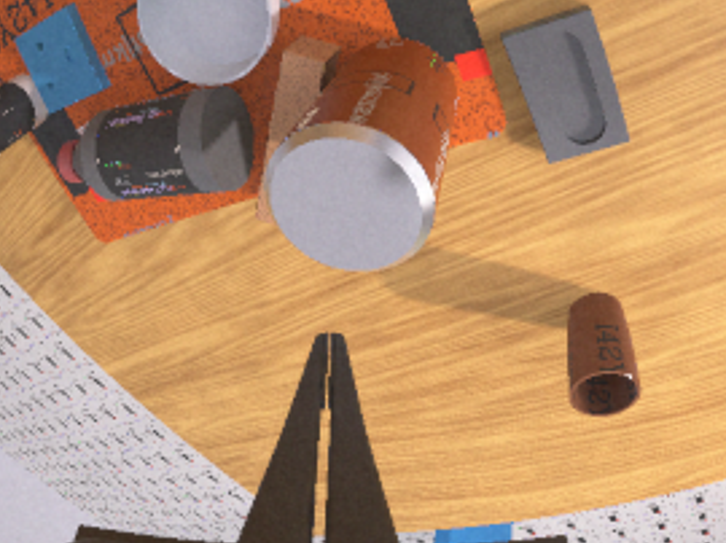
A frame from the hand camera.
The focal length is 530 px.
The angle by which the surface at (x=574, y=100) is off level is 1 degree.
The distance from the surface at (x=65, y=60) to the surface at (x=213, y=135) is 0.140 m.
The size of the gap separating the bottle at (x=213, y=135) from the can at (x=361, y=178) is 0.061 m.
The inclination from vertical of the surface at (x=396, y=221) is 90 degrees.
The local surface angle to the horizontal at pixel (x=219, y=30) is 0 degrees.
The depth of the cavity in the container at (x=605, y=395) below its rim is 0.071 m.
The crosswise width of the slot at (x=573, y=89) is 0.024 m.
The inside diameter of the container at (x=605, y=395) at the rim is 0.041 m.
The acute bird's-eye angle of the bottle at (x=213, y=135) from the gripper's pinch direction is 10 degrees.
